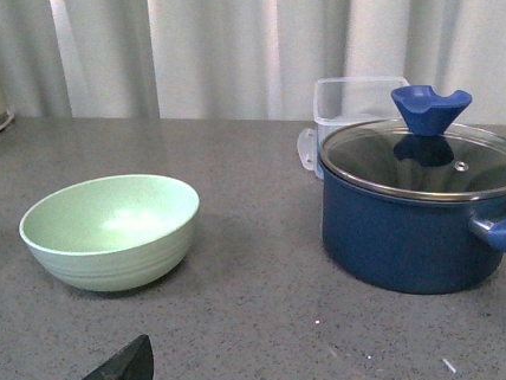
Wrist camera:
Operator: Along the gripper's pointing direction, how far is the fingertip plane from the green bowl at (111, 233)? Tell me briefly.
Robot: I'd say 293 millimeters.
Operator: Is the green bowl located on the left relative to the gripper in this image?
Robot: Yep.
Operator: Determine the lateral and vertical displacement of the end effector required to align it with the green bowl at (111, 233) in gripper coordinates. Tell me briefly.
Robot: It's 178 millimeters to the left and 135 millimeters down.
